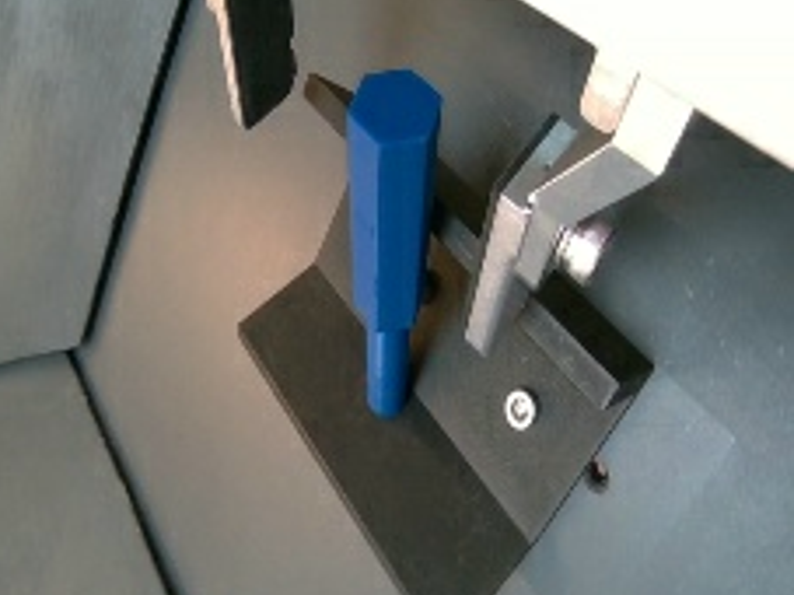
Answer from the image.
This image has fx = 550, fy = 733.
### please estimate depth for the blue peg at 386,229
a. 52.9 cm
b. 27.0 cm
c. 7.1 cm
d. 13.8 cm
d. 13.8 cm

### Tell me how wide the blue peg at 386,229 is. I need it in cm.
2.0 cm.

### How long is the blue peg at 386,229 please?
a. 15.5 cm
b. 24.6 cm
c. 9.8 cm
c. 9.8 cm

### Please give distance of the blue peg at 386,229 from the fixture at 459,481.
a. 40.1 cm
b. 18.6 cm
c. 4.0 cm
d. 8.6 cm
d. 8.6 cm

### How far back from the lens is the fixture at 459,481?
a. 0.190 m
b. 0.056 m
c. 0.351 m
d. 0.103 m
a. 0.190 m

